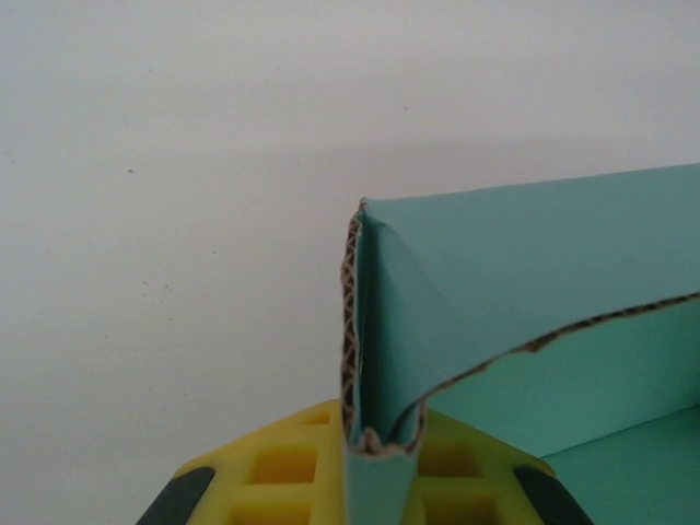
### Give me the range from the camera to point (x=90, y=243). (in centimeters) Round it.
Approximately 21cm.

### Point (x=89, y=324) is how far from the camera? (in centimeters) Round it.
Approximately 19cm.

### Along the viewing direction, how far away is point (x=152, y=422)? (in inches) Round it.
Approximately 7in.

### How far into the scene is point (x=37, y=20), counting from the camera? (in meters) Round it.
Approximately 0.26m.

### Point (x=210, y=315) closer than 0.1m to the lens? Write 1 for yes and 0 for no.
0

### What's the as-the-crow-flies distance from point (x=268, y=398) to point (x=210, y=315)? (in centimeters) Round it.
Approximately 5cm.

